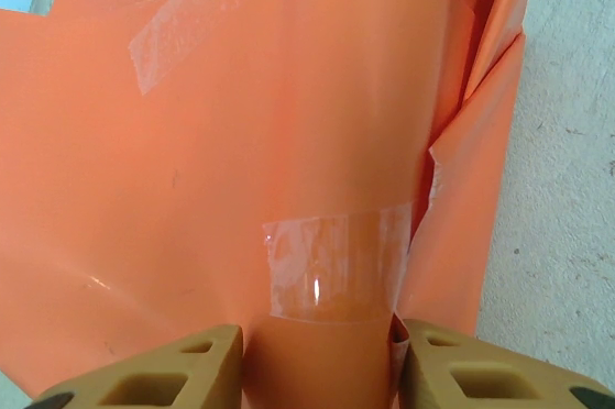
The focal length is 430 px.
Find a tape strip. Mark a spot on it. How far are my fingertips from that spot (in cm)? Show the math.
Where the fingertips would meet: pixel (317, 340), depth ≈ 9.4 cm
Tape strip: pixel (336, 266), depth ≈ 7.0 cm
Forward = object depth − fingertip depth = 7.0 − 9.4 = -2.4 cm
Right of the fingertips ≈ 0.3 cm
Down from the fingertips ≈ -2.1 cm
Distance = √(forward² + right² + down²) = √((-2.4)² + 0.3² + (-2.1)²) = 3.2 cm
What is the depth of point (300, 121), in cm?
7.4
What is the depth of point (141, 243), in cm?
11.3
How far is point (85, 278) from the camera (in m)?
0.12
